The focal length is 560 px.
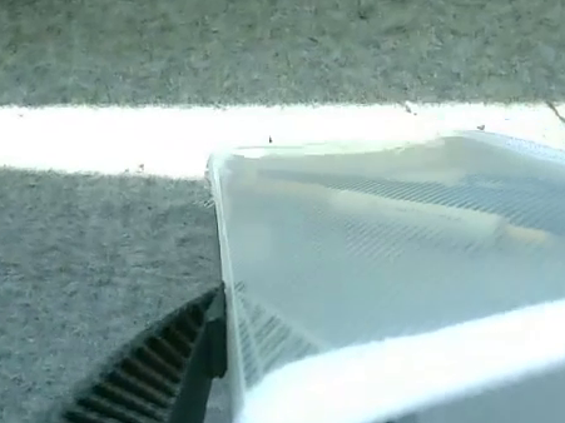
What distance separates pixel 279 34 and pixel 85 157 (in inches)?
5.20

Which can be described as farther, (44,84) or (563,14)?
(563,14)

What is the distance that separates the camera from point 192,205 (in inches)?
11.65

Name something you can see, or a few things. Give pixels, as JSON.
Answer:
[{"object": "pouch", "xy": [407, 244]}]

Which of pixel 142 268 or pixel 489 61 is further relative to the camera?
pixel 489 61

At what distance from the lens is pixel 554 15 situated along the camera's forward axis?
35.0 cm

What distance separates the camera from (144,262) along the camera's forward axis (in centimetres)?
28.5

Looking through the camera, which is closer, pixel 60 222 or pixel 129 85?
pixel 60 222

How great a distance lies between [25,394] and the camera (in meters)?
0.261

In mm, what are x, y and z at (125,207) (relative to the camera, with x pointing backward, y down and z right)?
(-293, -2, -82)

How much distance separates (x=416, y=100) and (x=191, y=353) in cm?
24.9

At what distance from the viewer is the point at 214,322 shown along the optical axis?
0.419 ft

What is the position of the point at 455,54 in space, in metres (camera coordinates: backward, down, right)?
(-0.336, -0.090, 0.099)

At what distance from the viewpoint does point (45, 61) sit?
31.6 cm

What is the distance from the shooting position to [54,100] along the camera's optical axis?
0.309 metres

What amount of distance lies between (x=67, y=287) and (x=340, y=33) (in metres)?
0.209

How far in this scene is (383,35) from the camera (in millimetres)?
337

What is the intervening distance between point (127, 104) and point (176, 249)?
8.9cm
